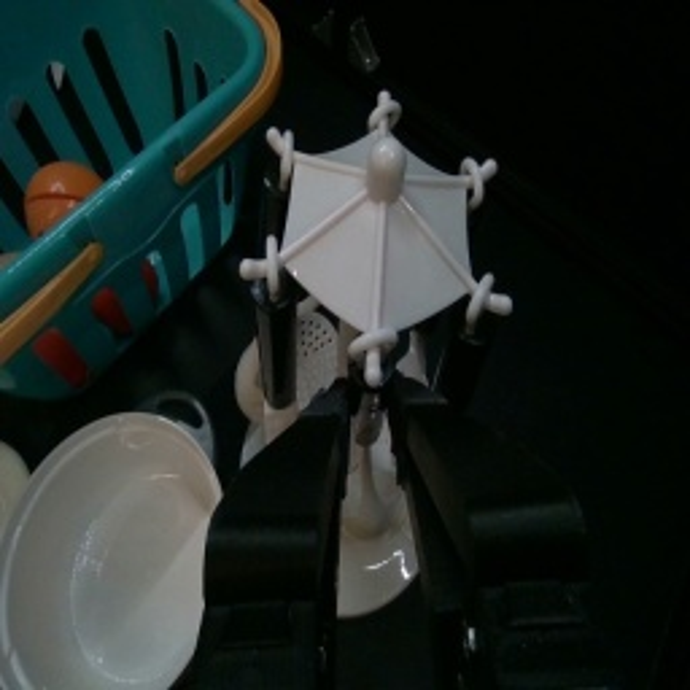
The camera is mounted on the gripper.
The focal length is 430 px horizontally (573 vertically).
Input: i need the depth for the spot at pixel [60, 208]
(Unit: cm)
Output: 29.3 cm
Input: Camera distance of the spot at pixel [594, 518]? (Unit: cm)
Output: 28.8 cm
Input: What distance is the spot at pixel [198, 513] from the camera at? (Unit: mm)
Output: 274 mm
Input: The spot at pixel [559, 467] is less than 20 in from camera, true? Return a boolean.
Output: True
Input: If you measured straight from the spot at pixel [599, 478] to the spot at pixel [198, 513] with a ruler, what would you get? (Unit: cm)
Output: 27.8 cm
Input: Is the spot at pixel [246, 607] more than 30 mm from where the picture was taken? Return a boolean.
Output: True
